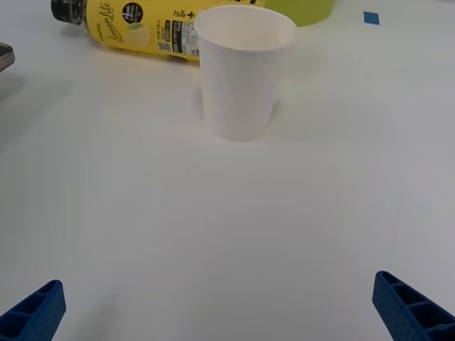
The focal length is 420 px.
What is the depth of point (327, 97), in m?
0.382
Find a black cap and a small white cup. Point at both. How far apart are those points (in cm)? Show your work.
Black cap: at (63, 5), depth ≈ 40.2 cm
Small white cup: at (241, 60), depth ≈ 26.8 cm
Offset in the image plane ≈ 18.7 cm
Depth offset = 40.2 − 26.8 = 13.4 cm
Distance = √(offset in the image plane² + depth offset²) = √(18.7² + 13.4²) = 23.0 cm
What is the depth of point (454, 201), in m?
0.294
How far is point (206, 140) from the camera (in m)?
0.324
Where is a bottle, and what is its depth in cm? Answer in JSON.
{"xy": [111, 12], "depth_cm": 37.8}
